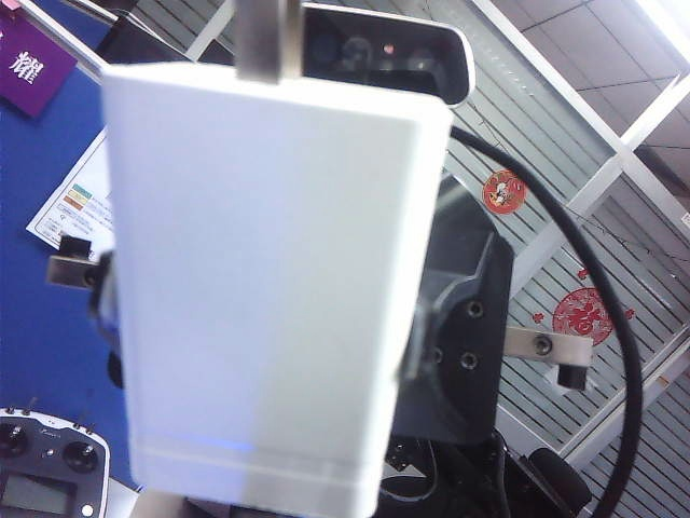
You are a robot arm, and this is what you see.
Q1. how far away is pixel (216, 403) from the camera in this shot
[A] 13.8 cm [B] 21.9 cm [C] 8.7 cm
A1. [C] 8.7 cm

Q2. how far away is pixel (7, 136) from the camera in this shot
[A] 23.3 cm [B] 45.2 cm
A2. [B] 45.2 cm

Q3. how far away is pixel (180, 449) from the camera in this shot
[A] 32.6 cm [B] 9.2 cm [C] 17.3 cm
A3. [B] 9.2 cm

Q4. how far away is pixel (254, 383) from the camera in this shot
[A] 4.5 cm [B] 2.4 cm [C] 8.5 cm [D] 16.1 cm
A4. [C] 8.5 cm

